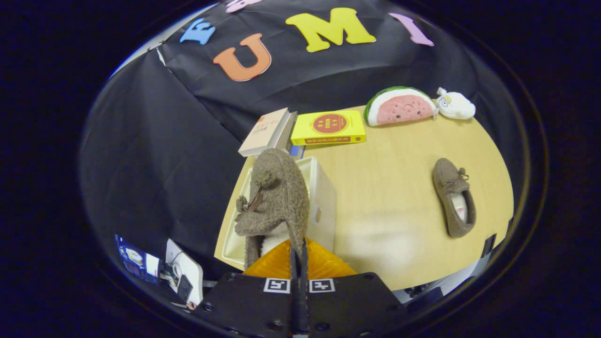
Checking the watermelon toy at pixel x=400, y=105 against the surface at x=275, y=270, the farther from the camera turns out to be the watermelon toy at pixel x=400, y=105.
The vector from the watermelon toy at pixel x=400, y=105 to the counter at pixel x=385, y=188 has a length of 13.5 in.
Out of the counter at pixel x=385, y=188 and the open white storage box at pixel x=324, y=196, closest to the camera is the open white storage box.
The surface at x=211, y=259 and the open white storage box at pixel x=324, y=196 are 42.2 in apart.
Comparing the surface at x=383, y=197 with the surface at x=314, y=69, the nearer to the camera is the surface at x=383, y=197.
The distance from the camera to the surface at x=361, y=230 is 12.6 in.
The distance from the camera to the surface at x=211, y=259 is 29.4 in.
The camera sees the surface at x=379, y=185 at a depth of 14.9 in.
